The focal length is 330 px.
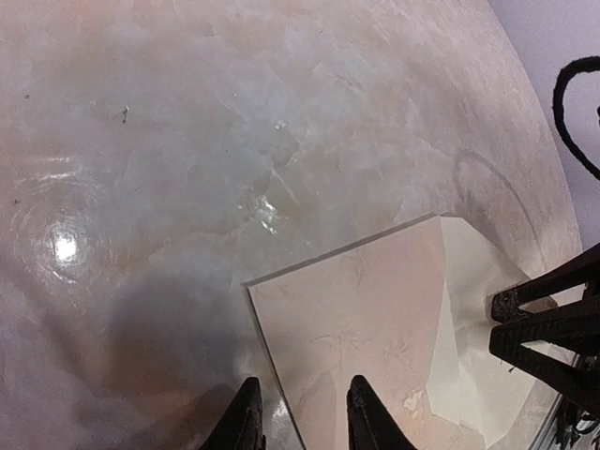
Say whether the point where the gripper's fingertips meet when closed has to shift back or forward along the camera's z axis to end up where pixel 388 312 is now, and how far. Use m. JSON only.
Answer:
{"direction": "forward", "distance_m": 0.043}

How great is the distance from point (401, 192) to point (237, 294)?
96 millimetres

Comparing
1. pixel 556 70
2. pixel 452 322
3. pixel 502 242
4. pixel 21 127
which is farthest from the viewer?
pixel 556 70

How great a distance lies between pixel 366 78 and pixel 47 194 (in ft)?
0.515

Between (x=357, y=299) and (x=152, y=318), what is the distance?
7.9 centimetres

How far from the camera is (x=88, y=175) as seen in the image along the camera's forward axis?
3.43 inches

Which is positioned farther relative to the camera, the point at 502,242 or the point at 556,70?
the point at 556,70

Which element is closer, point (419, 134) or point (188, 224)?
point (188, 224)

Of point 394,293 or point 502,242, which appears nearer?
point 394,293

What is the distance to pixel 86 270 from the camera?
0.082 metres

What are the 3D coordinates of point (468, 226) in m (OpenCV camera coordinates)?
(0.103, 0.000, 0.187)

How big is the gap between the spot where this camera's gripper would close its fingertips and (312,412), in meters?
0.024

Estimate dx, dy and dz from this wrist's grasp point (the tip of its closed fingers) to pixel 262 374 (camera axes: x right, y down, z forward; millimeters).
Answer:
(-14, -1, 9)

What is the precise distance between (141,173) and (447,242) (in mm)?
154

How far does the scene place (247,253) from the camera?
110 millimetres

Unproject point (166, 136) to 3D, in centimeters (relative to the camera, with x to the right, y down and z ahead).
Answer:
(-4.5, -3.0, 10.3)

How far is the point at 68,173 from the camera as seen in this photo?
84mm

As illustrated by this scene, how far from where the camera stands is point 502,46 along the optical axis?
0.358 meters

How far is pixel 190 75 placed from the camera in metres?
0.112

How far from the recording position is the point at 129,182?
9.4cm

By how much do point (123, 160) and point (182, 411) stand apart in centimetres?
8.1

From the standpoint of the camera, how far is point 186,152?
0.106 meters

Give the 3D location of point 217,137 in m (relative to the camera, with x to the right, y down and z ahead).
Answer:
(-0.030, -0.031, 0.113)

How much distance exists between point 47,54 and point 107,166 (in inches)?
2.07

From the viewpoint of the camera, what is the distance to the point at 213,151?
0.111 meters

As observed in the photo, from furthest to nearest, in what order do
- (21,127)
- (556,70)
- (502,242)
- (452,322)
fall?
(556,70)
(502,242)
(452,322)
(21,127)

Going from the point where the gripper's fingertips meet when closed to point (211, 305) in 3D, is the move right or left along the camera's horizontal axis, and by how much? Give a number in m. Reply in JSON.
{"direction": "left", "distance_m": 0.030}
